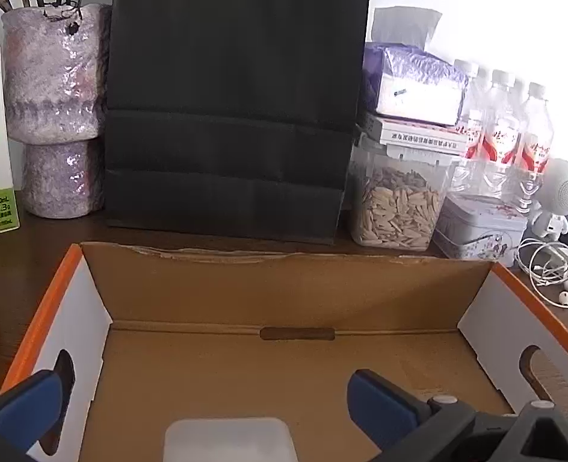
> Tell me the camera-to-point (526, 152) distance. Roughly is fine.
0.55 metres.
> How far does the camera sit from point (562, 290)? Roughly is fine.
0.48 metres.
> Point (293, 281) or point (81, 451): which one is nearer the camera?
Point (81, 451).
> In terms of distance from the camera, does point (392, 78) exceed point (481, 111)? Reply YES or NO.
NO.
